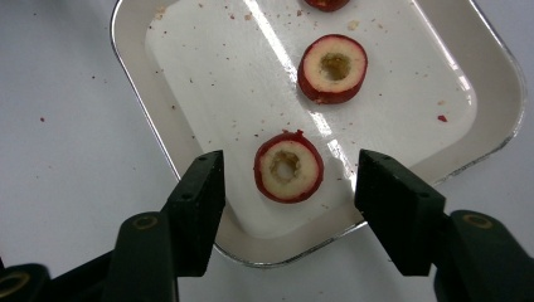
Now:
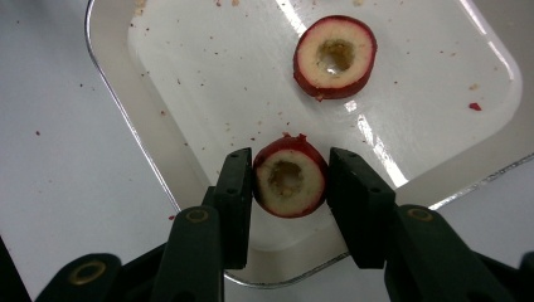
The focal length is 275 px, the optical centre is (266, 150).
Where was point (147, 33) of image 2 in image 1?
[165, 35]
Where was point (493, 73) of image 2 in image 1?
[455, 93]
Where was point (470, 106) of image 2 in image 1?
[438, 118]
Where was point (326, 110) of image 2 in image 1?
[322, 113]
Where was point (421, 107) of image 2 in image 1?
[400, 116]
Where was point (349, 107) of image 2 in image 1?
[341, 112]
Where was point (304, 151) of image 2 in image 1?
[302, 142]
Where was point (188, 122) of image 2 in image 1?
[197, 117]
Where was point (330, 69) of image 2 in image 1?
[328, 78]
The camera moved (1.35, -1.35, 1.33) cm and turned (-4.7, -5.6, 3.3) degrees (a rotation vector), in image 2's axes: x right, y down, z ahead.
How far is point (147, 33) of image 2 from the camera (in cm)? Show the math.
Match in image 1: (165, 35)
Lens distortion: small
Corrected for the turn = (165, 35) rotated by (4.7, 5.6, -3.3) degrees = (184, 17)
Shift in x = 184 − 147 = 37 px
Pixels from centre = 184 − 266 = -82 px
Depth = (focal length × move right − pixels from centre × move ahead) ÷ shift = (275 × 1.35 − (-82) × 1.33) ÷ 37 = (371.25 − (-109.06)) ÷ 37 = 480.31 ÷ 37 = 13.0 cm
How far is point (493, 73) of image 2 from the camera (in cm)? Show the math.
Match in image 1: (455, 93)
Lens distortion: small
Corrected for the turn = (455, 93) rotated by (4.7, 5.6, -3.3) degrees = (498, 51)
Shift in y = 51 − 73 = -22 px
Pixels from centre = 51 − 150 = -99 px
Depth = (focal length × move down − pixels from centre × move ahead) ÷ shift = (275 × (-1.35) − (-99) × 1.33) ÷ (-22) = (-371.25 − (-131.67)) ÷ (-22) = -239.58 ÷ (-22) = 10.9 cm
